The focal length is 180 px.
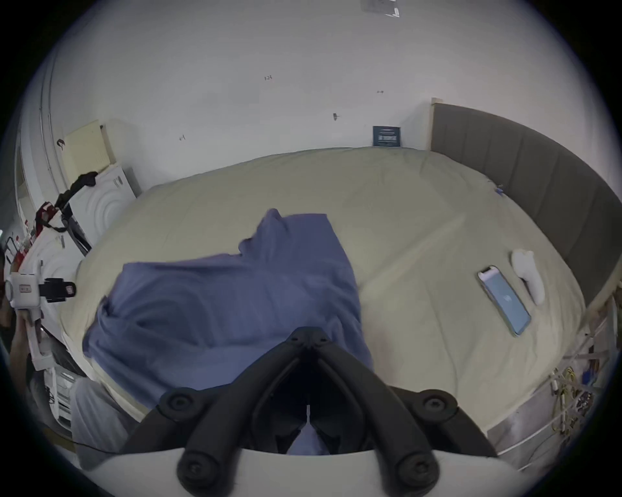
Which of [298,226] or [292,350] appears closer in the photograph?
[292,350]

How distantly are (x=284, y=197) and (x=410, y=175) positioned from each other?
1.410 feet

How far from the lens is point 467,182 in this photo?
465 millimetres

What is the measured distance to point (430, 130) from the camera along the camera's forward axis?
31.23 inches

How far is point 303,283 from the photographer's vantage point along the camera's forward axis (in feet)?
0.88

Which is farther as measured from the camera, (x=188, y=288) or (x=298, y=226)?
(x=298, y=226)

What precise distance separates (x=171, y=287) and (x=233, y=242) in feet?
0.54

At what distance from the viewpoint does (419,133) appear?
86.7 centimetres

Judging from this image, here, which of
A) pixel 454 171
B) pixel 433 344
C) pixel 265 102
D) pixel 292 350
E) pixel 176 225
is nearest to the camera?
pixel 292 350

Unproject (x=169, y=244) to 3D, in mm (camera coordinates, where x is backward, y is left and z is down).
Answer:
(-412, 390, -14)

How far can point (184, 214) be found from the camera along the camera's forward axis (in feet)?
1.74

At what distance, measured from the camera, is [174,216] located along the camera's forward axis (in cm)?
53.4

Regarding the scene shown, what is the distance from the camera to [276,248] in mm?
332

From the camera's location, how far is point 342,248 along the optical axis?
1.060 feet

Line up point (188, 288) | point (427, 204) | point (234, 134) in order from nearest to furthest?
1. point (188, 288)
2. point (427, 204)
3. point (234, 134)

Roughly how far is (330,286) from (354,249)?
0.343 ft

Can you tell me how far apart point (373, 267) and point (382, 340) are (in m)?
0.12

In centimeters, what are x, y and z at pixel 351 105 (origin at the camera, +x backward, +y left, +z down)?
(-79.8, -22.1, -79.2)

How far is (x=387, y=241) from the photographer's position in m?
0.33

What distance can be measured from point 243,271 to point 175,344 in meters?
0.17

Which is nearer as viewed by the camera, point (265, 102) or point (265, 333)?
point (265, 333)

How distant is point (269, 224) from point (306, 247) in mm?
98

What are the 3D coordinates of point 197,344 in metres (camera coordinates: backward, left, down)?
(-0.215, 0.168, 0.141)
